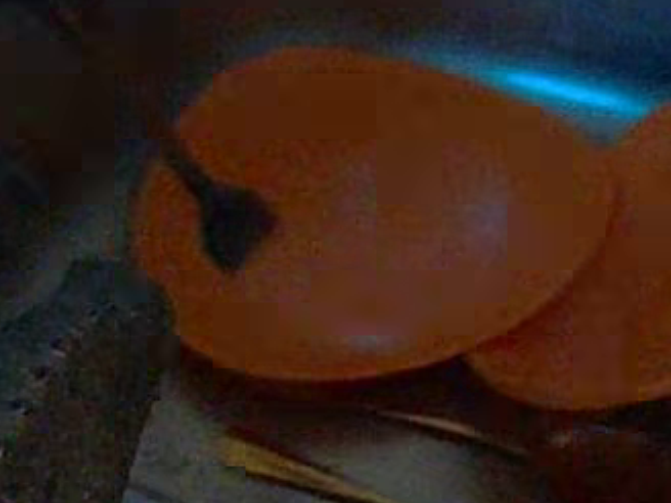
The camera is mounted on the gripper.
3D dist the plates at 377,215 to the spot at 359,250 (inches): 0.8
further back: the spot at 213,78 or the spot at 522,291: spot at 213,78
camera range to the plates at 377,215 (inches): 15.1
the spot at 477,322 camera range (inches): 13.5
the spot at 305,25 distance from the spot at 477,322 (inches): 7.9
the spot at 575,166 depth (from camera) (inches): 15.3
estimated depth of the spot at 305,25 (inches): 17.7
